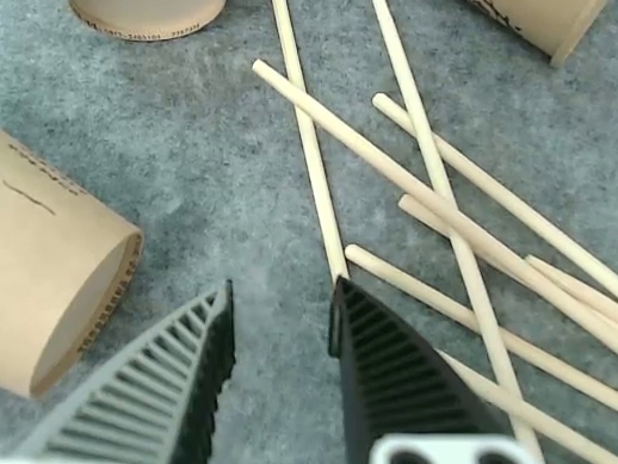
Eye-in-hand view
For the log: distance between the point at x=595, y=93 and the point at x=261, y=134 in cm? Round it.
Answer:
12 cm
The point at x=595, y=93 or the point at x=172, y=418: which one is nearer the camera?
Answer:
The point at x=172, y=418
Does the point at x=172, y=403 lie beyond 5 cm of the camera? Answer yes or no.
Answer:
Yes
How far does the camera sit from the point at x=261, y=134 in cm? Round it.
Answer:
19 cm
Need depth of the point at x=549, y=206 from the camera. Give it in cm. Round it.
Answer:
19 cm
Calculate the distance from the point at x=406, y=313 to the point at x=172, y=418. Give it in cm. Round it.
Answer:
10 cm
